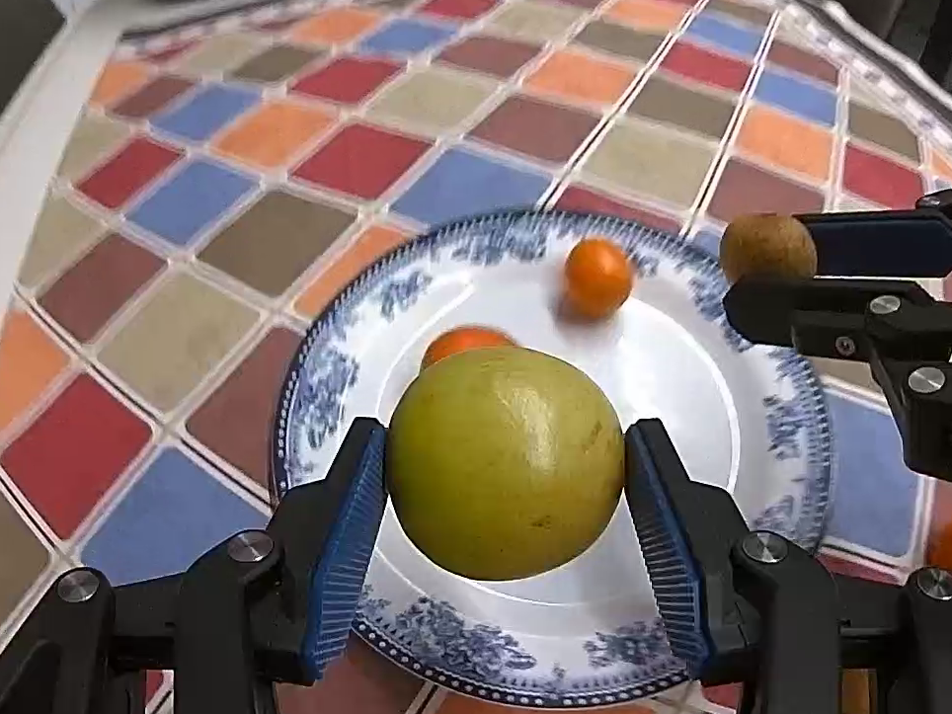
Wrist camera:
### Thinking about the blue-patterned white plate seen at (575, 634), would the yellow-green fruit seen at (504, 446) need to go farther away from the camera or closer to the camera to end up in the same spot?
farther

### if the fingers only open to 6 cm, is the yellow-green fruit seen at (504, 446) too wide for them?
no

